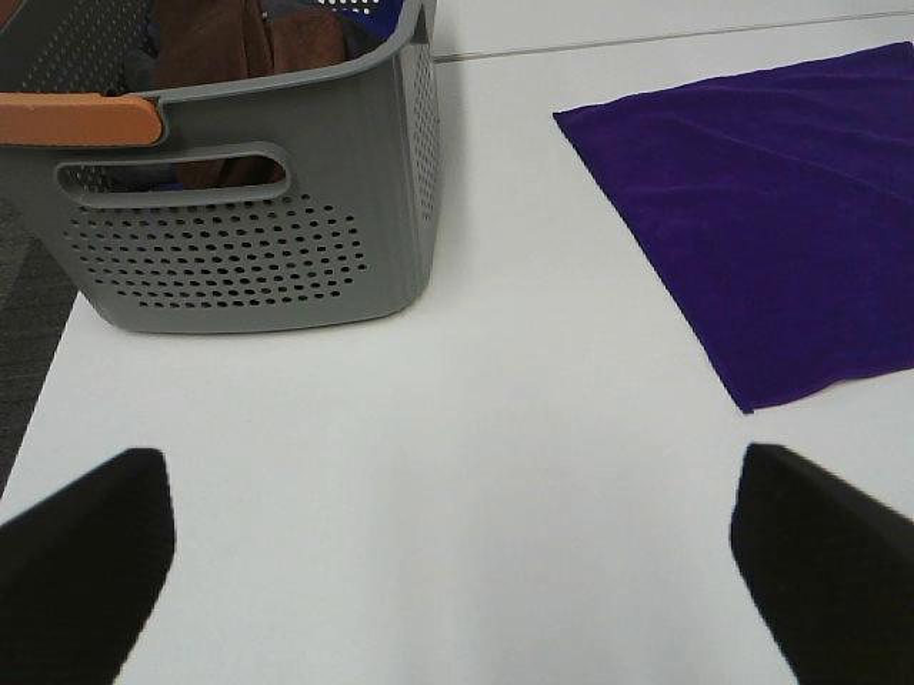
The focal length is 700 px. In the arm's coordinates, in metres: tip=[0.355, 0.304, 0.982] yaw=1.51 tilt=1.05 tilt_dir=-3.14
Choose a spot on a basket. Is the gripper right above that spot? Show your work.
Basket: pixel (244, 214)
Where the gripper would land: below the picture
Offset right in the picture ≈ -0.128 m
Offset up in the picture ≈ 0.238 m
Picture right, in the arm's axes = (cos(yaw), sin(yaw)) = (cos(1.51), sin(1.51)) = (0.061, 0.998)
Picture up, in the arm's axes = (-sin(yaw), cos(yaw)) = (-0.998, 0.061)
Move = offset right × picture right + offset up × picture up = -0.128 × (0.061, 0.998) + 0.238 × (-0.998, 0.061) = (-0.245, -0.113) m
Target = tip + move = (0.355, 0.304) + (-0.245, -0.113) = (0.110, 0.191) m
Distance to move = √((-0.245)² + (-0.113)²) = 0.270 m
Lined up (within 0.02 m)? 0.270 ≥ 0.02, so no
